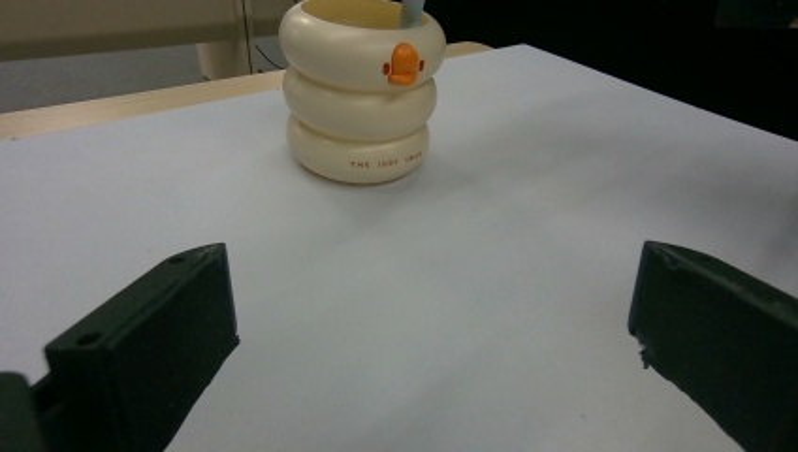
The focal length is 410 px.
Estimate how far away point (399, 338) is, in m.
0.193
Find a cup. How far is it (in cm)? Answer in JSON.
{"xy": [364, 89], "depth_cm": 23.8}
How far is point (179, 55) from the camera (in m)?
2.090
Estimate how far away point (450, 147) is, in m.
0.341
